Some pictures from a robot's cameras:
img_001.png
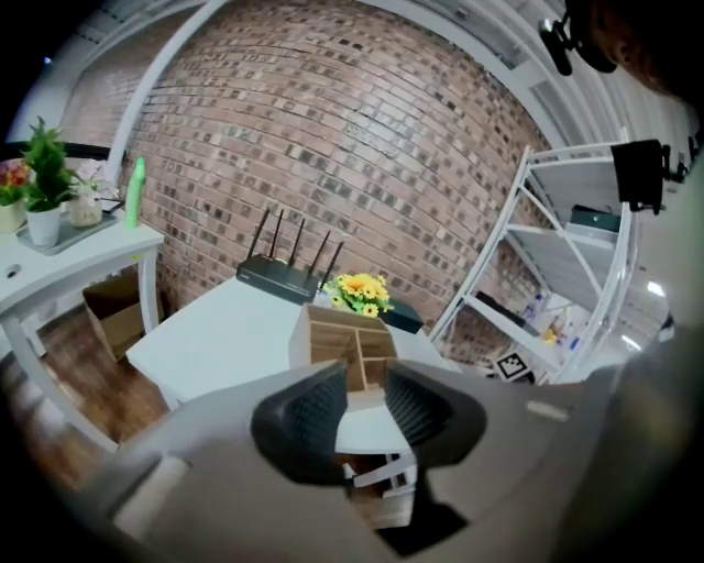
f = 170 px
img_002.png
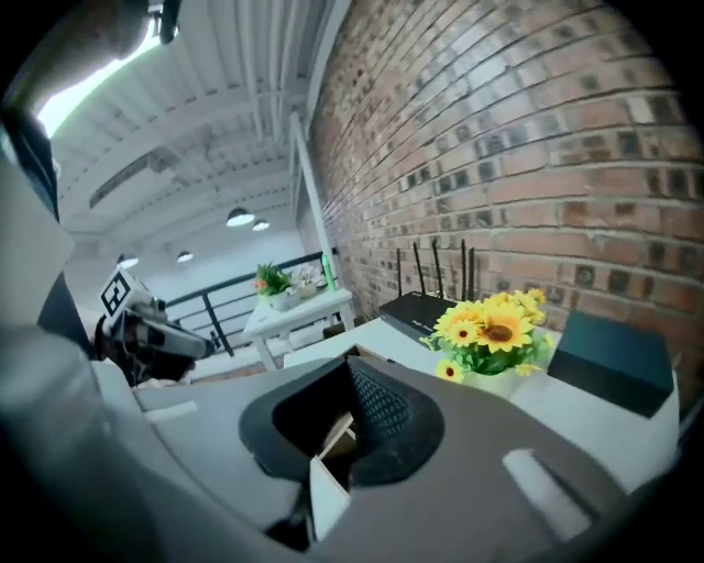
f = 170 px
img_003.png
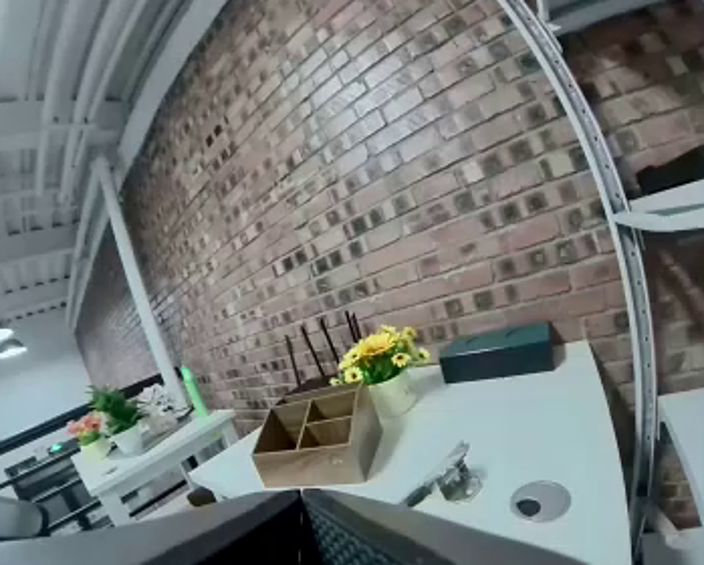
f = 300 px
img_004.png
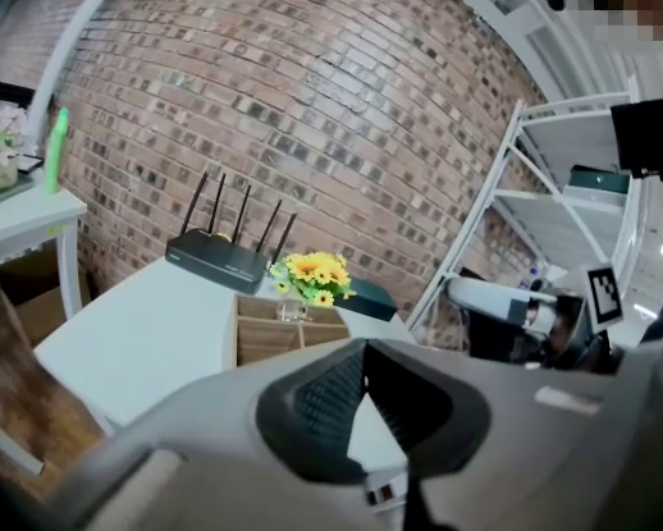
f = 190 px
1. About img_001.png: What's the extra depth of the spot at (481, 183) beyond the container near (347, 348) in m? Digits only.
0.323
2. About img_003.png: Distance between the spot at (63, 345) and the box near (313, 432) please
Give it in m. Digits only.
4.865
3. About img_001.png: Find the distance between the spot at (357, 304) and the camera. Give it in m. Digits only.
0.420
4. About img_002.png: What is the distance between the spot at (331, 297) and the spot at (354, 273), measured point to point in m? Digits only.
0.595
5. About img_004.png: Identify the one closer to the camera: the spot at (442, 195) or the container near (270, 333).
container near (270, 333)
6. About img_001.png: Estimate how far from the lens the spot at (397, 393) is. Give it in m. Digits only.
0.093
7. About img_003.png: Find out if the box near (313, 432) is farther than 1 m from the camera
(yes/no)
no
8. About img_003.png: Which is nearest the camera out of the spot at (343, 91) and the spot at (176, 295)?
spot at (343, 91)
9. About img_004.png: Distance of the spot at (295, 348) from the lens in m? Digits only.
0.283
